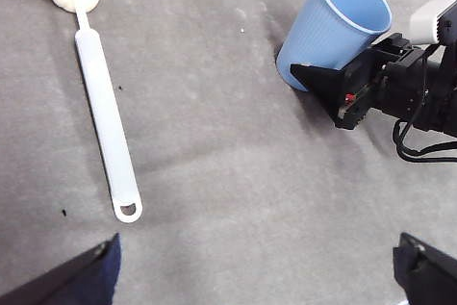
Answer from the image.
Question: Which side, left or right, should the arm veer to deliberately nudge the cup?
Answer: right

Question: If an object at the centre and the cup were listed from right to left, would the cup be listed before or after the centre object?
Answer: before

